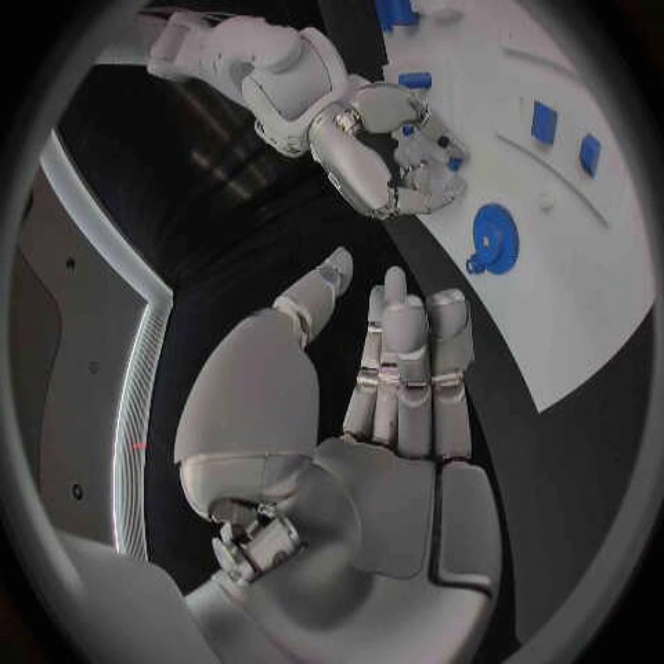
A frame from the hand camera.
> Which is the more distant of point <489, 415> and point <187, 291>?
point <187, 291>
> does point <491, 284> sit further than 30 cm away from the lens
no
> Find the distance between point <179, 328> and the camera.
approximately 106.1 cm
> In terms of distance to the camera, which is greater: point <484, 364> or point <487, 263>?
point <484, 364>
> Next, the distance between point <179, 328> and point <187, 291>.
approximately 32.5 cm
